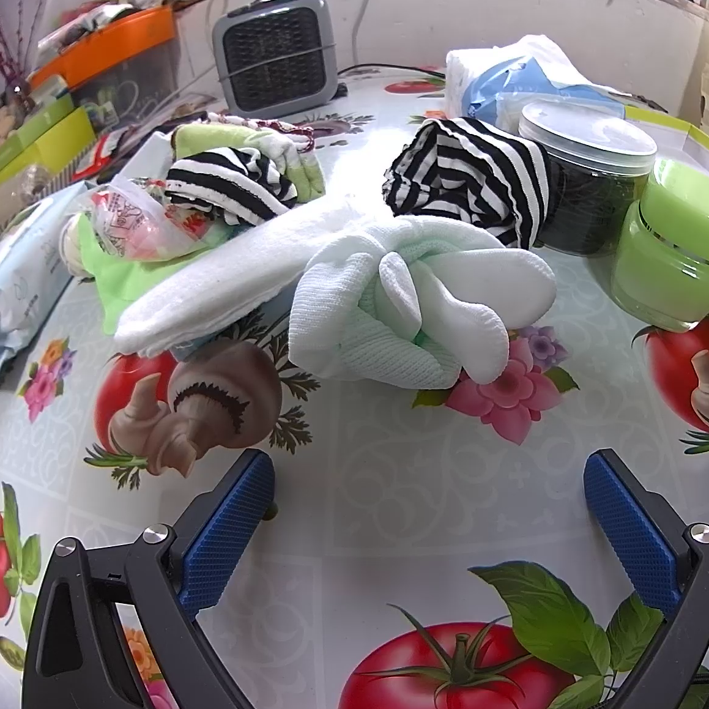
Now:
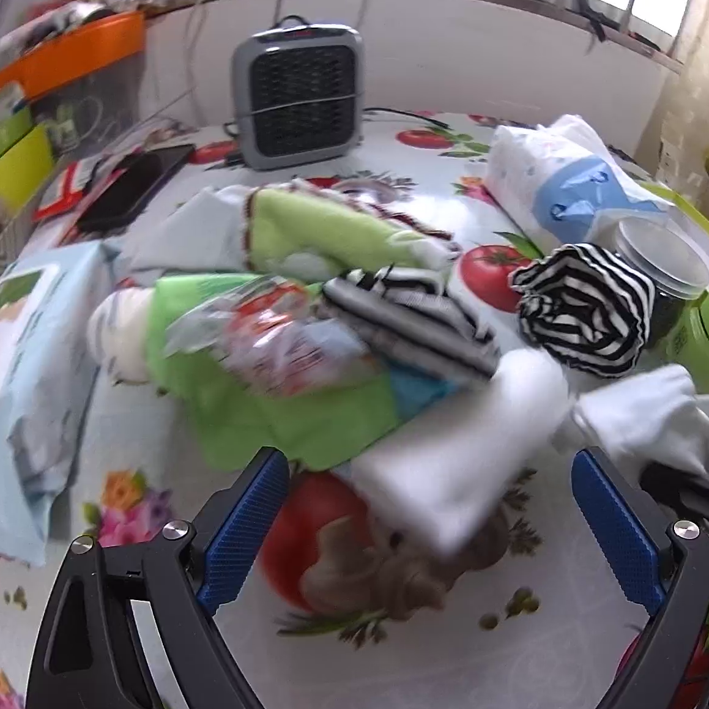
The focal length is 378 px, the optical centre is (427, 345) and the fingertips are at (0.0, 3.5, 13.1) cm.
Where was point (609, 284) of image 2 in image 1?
[469, 150]
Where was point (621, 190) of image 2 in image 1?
[545, 77]
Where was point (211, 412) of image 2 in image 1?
[107, 287]
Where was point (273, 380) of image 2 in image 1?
[115, 237]
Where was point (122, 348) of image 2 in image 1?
[70, 247]
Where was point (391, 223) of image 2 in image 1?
[262, 129]
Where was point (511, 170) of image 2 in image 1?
[451, 88]
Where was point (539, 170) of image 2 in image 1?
[468, 79]
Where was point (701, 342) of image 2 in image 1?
[638, 233]
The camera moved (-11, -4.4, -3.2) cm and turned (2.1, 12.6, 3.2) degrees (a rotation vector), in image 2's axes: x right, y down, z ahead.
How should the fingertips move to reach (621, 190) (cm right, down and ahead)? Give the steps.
In image 1: (545, 77)
Lens distortion: too large to triangulate
Depth by eye ≈ 21.1 cm
Right of the camera ≈ 12.9 cm
Down from the camera ≈ -10.3 cm
From the fingertips = (right, down, depth) − fingertips = (12.9, -10.3, 21.1) − (0.0, 3.5, 13.1) = (12.9, -13.8, 8.0) cm
Between the fingers? no
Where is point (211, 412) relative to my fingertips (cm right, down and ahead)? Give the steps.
In image 1: (107, 287)
Lens distortion: too large to triangulate
Depth by eye ≈ 13.7 cm
Right of the camera ≈ -9.0 cm
Down from the camera ≈ 2.8 cm
From the fingertips = (right, down, depth) − fingertips = (-9.0, 2.8, 13.7) − (0.0, 3.5, 13.1) = (-9.0, -0.7, 0.6) cm
Between the fingers? no
